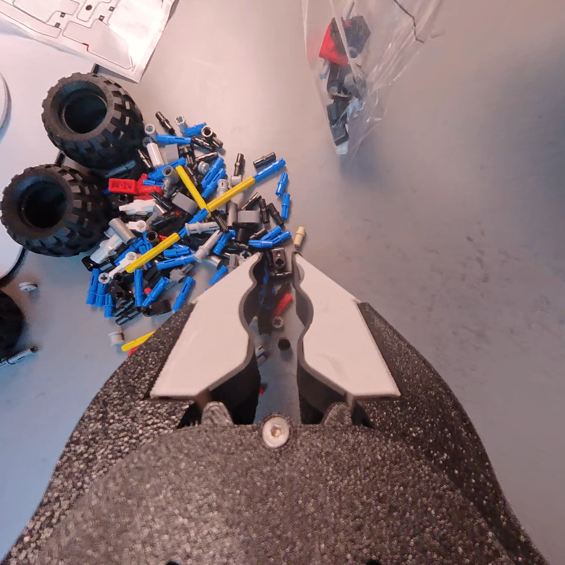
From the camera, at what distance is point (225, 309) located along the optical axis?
93 millimetres

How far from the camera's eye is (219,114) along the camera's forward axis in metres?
0.168

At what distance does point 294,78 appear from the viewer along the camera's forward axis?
16.8 cm

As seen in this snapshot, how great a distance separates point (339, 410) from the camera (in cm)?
5.9

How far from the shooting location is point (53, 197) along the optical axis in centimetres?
15.5

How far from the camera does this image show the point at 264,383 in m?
0.152

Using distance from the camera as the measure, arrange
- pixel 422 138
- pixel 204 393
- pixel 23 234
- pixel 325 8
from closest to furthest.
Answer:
pixel 204 393 → pixel 325 8 → pixel 23 234 → pixel 422 138

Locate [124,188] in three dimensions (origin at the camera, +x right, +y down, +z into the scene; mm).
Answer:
(-103, -62, 156)

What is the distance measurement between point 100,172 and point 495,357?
0.941 ft

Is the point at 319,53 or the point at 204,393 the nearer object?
the point at 204,393

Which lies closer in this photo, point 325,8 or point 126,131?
point 325,8

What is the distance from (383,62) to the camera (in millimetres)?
86

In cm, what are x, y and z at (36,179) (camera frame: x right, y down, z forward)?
(-14.6, -6.1, 14.1)

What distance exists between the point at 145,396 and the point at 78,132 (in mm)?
184

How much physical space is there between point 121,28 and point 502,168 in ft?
0.932

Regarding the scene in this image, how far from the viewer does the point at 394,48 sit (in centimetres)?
8.0

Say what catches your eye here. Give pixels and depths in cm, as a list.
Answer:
- small black connector block (278, 259): 15.3 cm
- bench (428, 275): 15.5 cm

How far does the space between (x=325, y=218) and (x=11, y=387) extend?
0.773ft
